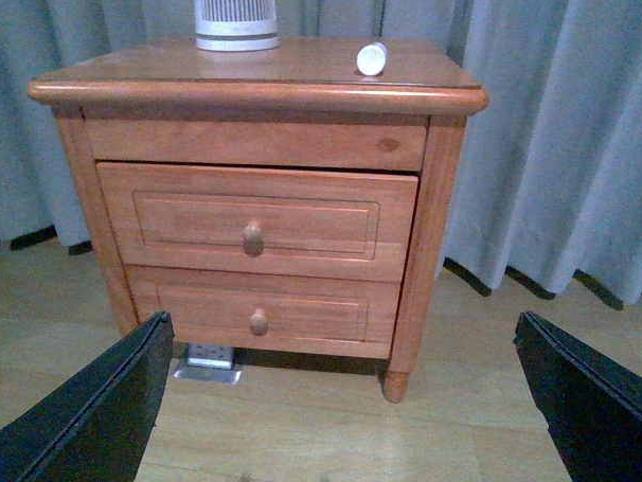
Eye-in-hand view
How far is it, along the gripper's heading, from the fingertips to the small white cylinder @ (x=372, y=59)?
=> Approximately 38.9 centimetres
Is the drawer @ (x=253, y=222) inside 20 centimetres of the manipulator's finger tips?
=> Nope
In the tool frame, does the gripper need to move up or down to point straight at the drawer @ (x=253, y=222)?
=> Down
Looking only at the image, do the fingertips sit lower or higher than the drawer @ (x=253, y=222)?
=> Lower
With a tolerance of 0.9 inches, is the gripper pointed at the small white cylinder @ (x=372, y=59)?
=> Nope
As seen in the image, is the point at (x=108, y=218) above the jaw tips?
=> Yep
